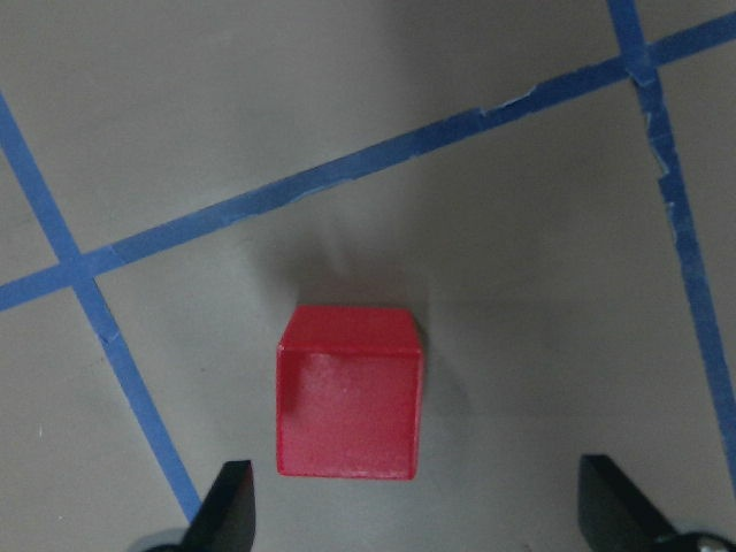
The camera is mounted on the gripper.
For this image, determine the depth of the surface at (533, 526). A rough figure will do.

24 centimetres.

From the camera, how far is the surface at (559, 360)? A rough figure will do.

23 centimetres.

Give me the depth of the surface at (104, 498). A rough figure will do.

24 centimetres.

